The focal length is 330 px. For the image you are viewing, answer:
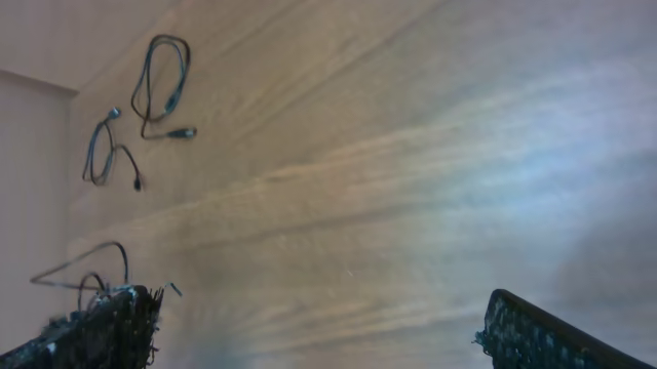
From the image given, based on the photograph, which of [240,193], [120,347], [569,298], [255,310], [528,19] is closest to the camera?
[120,347]

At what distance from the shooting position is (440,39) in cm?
31.2

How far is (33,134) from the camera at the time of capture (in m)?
0.810

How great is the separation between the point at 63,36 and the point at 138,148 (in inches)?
11.06

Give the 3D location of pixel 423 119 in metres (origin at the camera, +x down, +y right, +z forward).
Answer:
(-0.060, 0.093, 0.315)

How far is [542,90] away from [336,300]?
271 mm

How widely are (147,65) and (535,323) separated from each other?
0.740 m

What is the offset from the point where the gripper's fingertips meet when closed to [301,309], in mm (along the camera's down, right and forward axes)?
(109, -27, 284)

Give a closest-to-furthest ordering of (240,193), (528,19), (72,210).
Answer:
(528,19)
(240,193)
(72,210)

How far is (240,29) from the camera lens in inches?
19.15

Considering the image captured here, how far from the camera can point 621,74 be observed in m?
0.234

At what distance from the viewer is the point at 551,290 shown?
0.247 m

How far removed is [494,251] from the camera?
0.890ft

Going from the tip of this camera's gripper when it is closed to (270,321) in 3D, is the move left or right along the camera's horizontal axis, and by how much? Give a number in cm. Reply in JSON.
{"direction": "left", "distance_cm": 6.7}

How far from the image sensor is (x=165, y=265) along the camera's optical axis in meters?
0.546

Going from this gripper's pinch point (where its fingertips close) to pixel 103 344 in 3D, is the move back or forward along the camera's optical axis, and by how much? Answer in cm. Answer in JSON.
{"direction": "back", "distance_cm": 2.3}

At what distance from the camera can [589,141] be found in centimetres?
24.1

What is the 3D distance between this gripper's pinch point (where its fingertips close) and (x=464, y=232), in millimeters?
226

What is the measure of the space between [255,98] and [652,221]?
1.366 ft

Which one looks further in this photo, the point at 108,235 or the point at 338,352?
the point at 108,235

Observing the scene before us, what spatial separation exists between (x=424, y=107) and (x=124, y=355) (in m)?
0.298

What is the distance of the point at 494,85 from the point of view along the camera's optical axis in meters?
0.282

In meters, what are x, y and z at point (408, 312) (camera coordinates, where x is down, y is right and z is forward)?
(0.120, 0.076, 0.308)

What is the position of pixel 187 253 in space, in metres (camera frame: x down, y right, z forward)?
(0.110, -0.214, 0.515)

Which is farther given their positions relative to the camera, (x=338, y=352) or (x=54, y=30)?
(x=54, y=30)

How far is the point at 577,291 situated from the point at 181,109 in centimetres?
57.0

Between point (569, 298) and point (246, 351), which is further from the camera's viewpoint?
point (246, 351)
